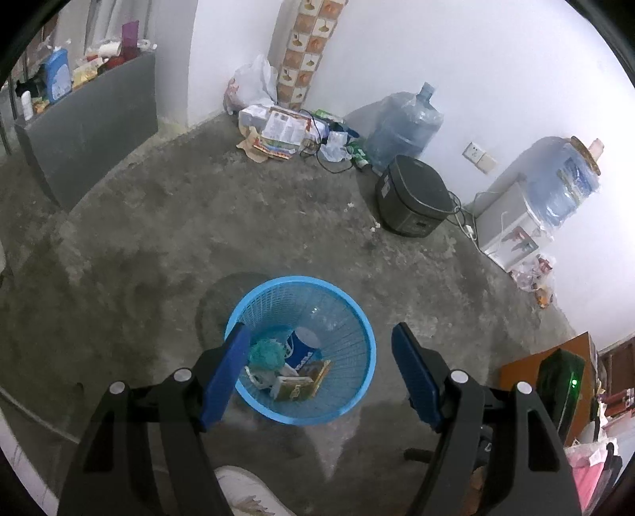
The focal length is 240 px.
Figure out whether the spot at 417,150 or the spot at 478,193 is nearer the camera.
[a] the spot at 417,150
[b] the spot at 478,193
[a]
In this picture, how far from the camera is the spot at 436,153?
[a] 487.5 centimetres
[b] 223.3 centimetres
[c] 102.3 centimetres
[c]
camera to the spot at 394,206 distance pls
[a] 27.0 centimetres
[b] 78.8 centimetres
[c] 46.1 centimetres
[b]
Say the depth of the spot at 168,91.
[a] 15.9 centimetres
[b] 33.0 centimetres
[c] 68.7 centimetres
[c]
distance camera the spot at 154,308
[a] 28.4 centimetres
[b] 50.7 centimetres
[b]
how far away is the spot at 152,363 from the camera in this shot
[a] 44.9 centimetres
[b] 75.9 centimetres
[a]
Next, the distance between the spot at 394,206 and the spot at 168,91.
[a] 47.8 centimetres
[b] 105.4 centimetres
[c] 71.0 centimetres
[d] 32.2 centimetres
[b]
